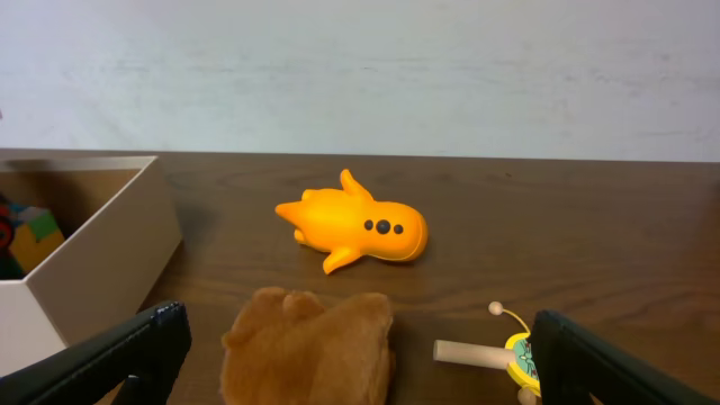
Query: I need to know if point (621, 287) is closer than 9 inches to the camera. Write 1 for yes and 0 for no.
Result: 0
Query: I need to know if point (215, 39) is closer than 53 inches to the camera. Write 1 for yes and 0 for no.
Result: 1
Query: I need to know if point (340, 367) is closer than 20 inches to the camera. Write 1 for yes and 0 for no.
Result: 1
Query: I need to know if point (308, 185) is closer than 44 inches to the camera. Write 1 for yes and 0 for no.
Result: 1
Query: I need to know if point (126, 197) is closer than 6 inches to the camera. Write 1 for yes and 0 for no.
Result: 0
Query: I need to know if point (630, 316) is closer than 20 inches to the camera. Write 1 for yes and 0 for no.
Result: 1
